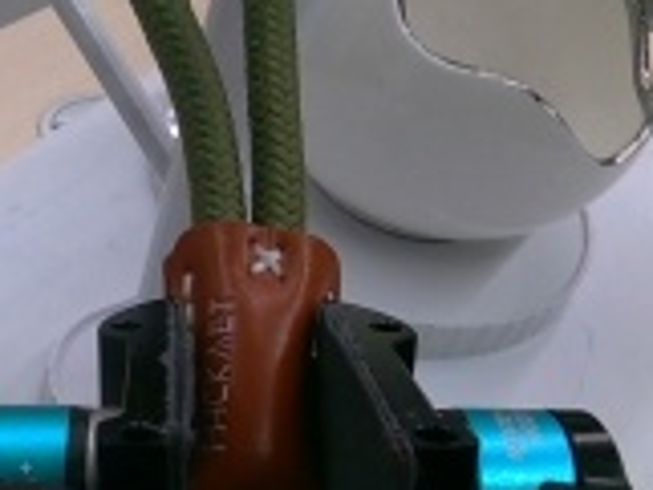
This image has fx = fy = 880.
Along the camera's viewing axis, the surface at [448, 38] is 340 mm out.
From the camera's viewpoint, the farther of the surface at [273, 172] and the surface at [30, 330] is the surface at [30, 330].
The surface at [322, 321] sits 98 mm from the camera.
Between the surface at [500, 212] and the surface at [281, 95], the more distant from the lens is the surface at [500, 212].
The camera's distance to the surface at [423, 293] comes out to 297 mm.
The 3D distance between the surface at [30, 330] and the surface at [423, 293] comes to 127 mm.
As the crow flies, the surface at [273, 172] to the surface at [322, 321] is 19 mm.
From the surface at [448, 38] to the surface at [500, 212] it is 88 mm.
